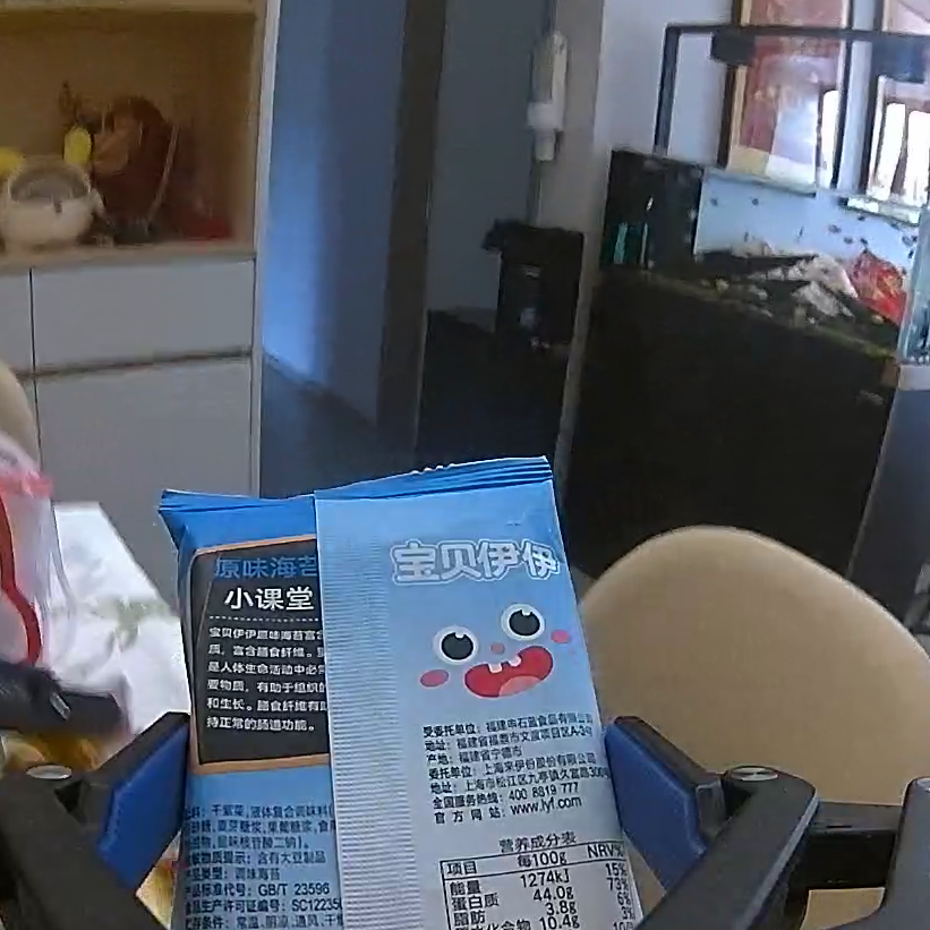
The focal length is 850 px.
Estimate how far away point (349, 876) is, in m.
0.116
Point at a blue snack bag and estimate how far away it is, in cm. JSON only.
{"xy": [398, 784], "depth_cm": 12.5}
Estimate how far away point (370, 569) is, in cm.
14.9
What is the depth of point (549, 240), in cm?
221.3
